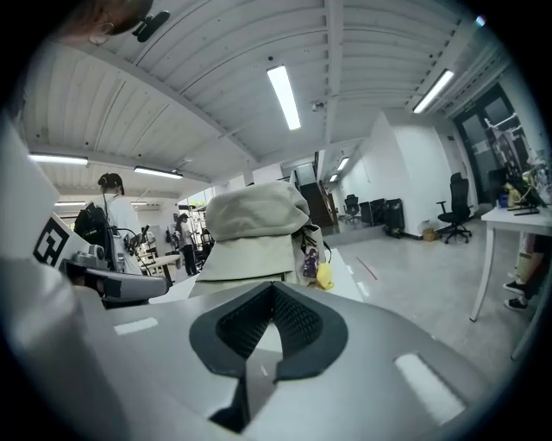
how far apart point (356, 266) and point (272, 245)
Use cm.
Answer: 214 cm
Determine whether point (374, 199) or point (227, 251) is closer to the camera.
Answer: point (227, 251)
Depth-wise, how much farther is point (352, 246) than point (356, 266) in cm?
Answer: 92 cm
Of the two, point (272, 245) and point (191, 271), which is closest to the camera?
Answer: point (272, 245)
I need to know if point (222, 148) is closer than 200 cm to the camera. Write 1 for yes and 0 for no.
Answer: 0
